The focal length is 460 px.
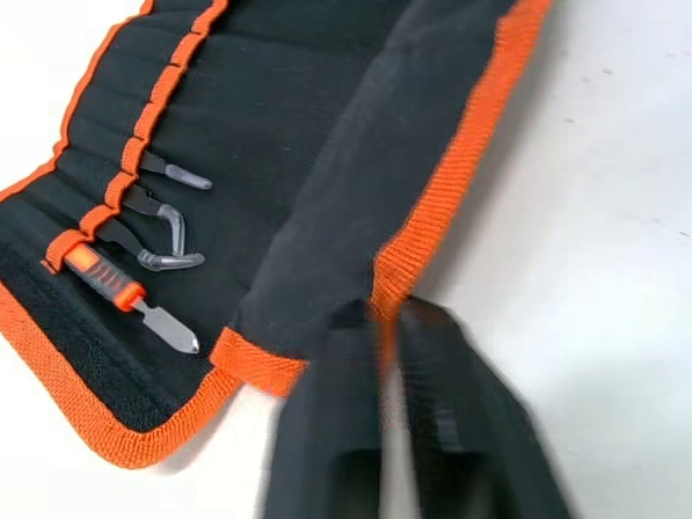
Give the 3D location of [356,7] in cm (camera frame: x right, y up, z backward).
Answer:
(0.3, 8.5, -15.5)

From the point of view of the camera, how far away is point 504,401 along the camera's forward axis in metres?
0.067

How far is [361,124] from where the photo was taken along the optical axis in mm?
125

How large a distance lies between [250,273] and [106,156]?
92mm

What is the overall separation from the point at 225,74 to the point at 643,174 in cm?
14.1

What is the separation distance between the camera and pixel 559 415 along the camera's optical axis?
0.086 meters

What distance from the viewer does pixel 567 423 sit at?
85 millimetres

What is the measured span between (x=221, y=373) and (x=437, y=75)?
9.6 centimetres

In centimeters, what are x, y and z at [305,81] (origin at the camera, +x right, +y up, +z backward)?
(-1.4, 6.0, -15.4)

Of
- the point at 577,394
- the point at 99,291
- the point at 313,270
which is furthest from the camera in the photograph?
the point at 99,291

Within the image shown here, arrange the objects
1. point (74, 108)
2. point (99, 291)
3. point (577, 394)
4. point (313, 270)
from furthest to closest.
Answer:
point (74, 108) → point (99, 291) → point (313, 270) → point (577, 394)

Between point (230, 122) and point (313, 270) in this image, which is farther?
point (230, 122)

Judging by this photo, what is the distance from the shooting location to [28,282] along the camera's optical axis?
0.156 metres

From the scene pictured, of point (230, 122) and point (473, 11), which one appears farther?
point (230, 122)

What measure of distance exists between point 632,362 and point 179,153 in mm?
153

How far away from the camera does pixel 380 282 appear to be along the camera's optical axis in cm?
10.1

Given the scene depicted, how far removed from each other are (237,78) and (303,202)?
69 millimetres

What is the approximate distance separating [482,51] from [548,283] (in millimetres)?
61

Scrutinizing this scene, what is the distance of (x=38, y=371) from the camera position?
0.441ft

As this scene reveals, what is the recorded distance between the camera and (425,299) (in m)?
0.102

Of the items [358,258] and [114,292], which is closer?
[358,258]

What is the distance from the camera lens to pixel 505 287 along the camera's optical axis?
0.098 meters

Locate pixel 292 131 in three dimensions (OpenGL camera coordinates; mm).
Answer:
(-17, 42, -149)
